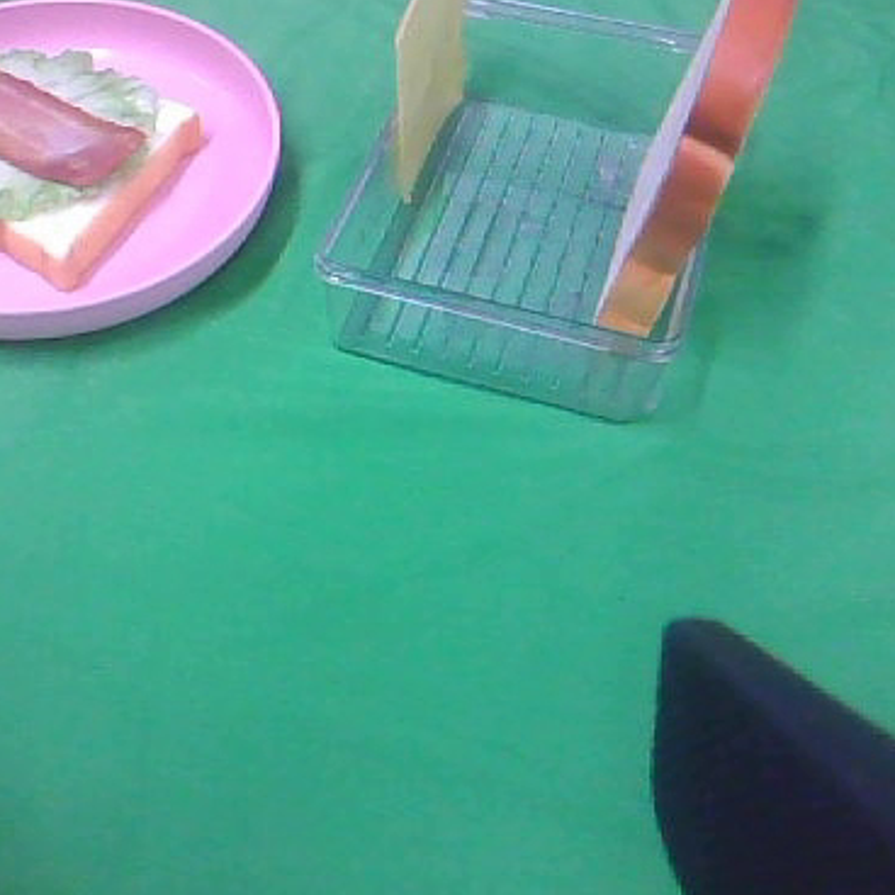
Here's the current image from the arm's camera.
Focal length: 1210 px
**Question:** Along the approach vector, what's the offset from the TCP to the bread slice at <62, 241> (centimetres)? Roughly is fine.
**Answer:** Around 38 cm.

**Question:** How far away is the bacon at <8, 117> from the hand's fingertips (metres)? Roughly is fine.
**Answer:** Around 0.44 m.

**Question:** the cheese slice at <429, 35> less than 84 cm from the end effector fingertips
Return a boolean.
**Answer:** True

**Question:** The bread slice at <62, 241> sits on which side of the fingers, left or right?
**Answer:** Left.

